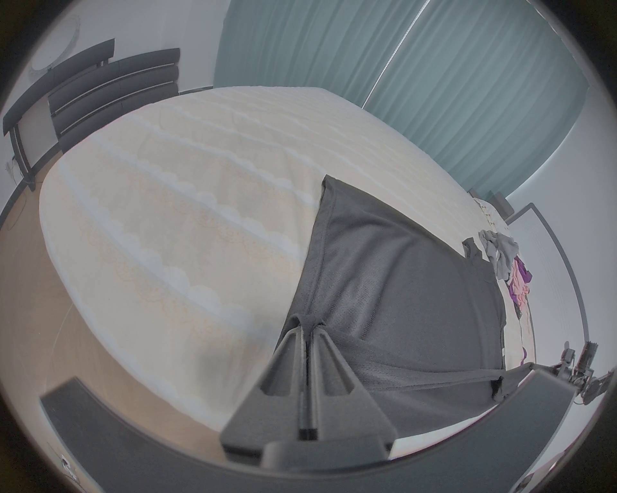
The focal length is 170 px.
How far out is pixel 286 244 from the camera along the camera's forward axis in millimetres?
162

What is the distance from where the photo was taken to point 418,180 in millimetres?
441

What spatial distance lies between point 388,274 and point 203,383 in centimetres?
20.3

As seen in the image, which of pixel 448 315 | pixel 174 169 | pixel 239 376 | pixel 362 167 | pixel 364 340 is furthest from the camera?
pixel 362 167

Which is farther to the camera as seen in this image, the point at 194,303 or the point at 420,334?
the point at 420,334

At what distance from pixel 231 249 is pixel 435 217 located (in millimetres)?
445

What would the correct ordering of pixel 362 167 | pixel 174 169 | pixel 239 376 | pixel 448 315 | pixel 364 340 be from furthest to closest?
1. pixel 362 167
2. pixel 448 315
3. pixel 174 169
4. pixel 364 340
5. pixel 239 376

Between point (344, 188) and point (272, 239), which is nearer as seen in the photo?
point (272, 239)

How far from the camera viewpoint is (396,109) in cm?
102.7

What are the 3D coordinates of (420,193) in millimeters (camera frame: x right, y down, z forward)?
(305, -145, 389)

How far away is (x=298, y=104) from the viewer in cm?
44.2

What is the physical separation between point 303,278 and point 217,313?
0.251 feet

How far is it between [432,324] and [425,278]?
6.7cm

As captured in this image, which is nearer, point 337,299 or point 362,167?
point 337,299

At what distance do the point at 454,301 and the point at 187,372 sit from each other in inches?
13.81

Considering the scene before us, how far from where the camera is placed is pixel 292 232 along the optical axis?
17.2cm

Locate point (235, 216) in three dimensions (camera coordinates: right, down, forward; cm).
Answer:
(-7.1, -2.9, 15.6)

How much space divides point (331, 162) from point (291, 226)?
177 millimetres

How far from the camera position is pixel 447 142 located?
1.033 metres

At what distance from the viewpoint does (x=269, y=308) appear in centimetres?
12.7

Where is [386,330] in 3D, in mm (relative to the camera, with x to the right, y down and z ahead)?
(77, 82, 145)

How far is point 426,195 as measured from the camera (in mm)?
404

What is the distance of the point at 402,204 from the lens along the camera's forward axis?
300 mm
